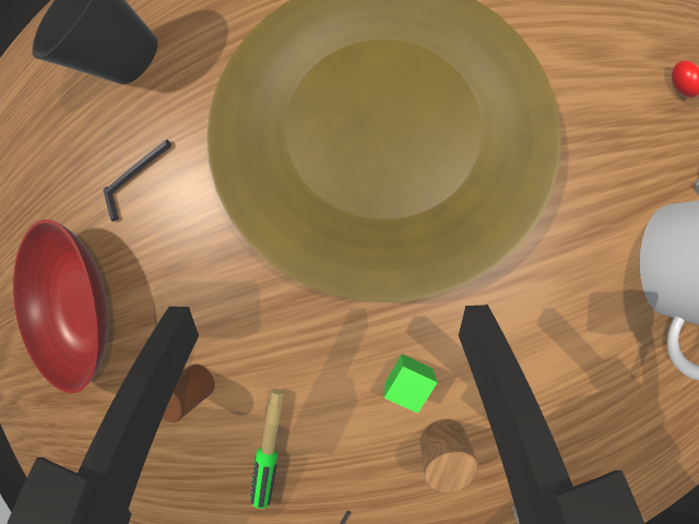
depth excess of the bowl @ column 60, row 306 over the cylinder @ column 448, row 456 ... 7.7 cm
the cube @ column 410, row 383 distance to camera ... 18.6 cm
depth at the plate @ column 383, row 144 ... 20.0 cm
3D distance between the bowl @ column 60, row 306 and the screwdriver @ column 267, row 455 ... 25.3 cm
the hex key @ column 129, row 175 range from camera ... 22.2 cm
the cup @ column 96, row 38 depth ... 15.2 cm
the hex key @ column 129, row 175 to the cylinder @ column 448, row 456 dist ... 30.6 cm
